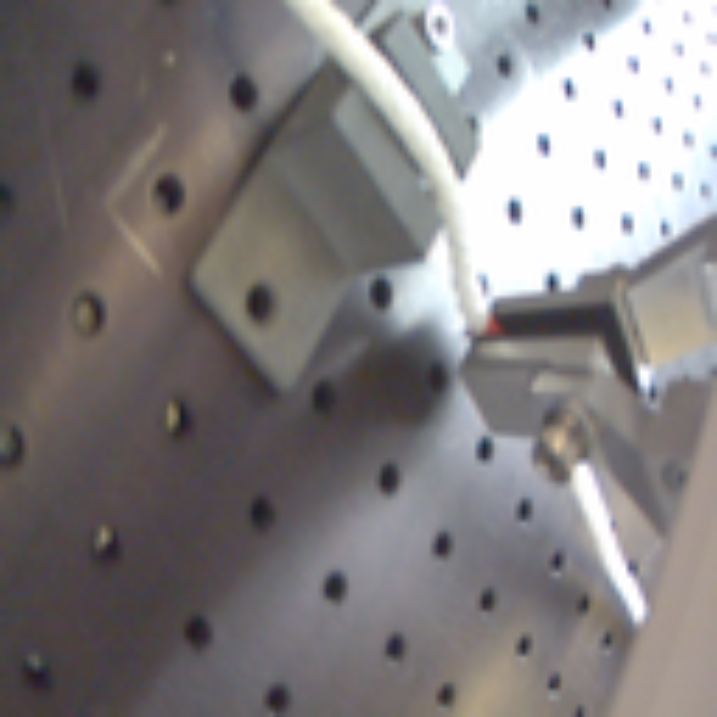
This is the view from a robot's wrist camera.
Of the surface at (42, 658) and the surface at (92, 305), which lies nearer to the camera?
the surface at (42, 658)
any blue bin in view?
No, no blue bin.
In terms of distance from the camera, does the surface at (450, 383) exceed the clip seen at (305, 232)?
yes
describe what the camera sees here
A blurry close-up of a metal surface with a grid of holes, with grey angular fixtures and a white cable running down to one of them.
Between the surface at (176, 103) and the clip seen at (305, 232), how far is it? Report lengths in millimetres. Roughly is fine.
35 millimetres
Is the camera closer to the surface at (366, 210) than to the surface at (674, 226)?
yes
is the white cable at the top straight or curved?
Curved
